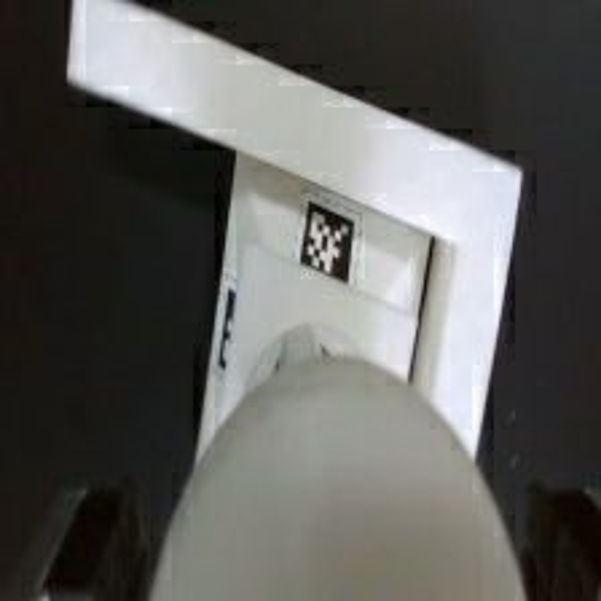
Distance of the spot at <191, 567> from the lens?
Roughly 5.9 cm.

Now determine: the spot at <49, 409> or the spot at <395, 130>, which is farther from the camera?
The spot at <49, 409> is the more distant one.

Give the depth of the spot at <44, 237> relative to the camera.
Around 19.1 cm.

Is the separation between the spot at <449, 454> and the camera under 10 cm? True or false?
True

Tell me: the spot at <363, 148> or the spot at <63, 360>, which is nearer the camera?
Should be the spot at <363, 148>.

